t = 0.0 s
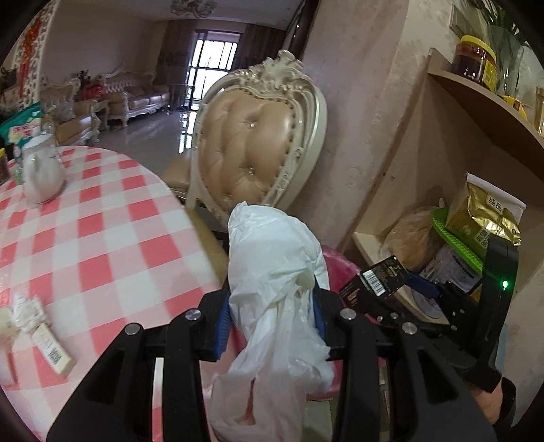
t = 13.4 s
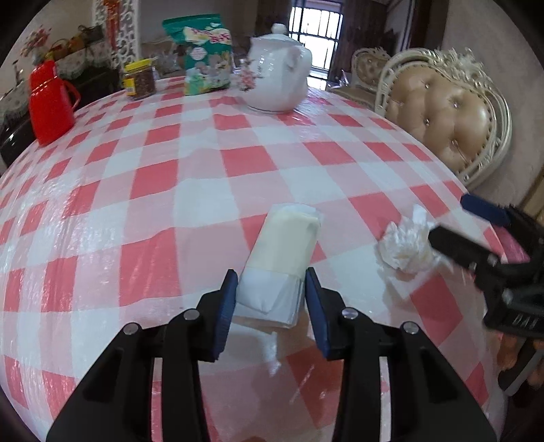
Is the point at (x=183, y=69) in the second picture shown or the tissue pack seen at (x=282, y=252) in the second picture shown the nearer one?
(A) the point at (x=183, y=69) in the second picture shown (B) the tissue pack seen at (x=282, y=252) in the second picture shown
(B) the tissue pack seen at (x=282, y=252) in the second picture shown
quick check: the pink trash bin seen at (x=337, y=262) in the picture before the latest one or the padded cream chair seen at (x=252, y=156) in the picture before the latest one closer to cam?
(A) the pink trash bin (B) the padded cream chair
(A) the pink trash bin
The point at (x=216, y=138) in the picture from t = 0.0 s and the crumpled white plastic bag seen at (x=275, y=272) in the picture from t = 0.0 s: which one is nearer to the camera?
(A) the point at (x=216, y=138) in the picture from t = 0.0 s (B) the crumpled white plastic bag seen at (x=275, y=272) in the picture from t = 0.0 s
(B) the crumpled white plastic bag seen at (x=275, y=272) in the picture from t = 0.0 s
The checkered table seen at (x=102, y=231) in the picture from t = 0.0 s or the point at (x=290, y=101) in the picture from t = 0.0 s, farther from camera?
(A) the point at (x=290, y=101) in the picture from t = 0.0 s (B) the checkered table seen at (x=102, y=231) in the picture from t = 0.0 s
(A) the point at (x=290, y=101) in the picture from t = 0.0 s
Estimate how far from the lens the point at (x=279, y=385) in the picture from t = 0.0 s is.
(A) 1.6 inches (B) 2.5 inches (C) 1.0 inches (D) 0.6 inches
(B) 2.5 inches
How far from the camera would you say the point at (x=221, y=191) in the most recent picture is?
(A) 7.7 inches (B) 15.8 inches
(A) 7.7 inches
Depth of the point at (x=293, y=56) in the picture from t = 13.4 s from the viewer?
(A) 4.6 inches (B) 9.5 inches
(B) 9.5 inches
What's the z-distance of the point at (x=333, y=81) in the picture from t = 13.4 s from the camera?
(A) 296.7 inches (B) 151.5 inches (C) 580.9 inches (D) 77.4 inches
(B) 151.5 inches
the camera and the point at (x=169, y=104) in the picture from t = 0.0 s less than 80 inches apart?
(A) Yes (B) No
(B) No
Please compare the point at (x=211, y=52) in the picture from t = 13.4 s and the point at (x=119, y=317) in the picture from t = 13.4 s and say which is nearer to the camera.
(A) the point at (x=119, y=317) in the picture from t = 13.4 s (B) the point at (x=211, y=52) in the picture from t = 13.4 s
(A) the point at (x=119, y=317) in the picture from t = 13.4 s
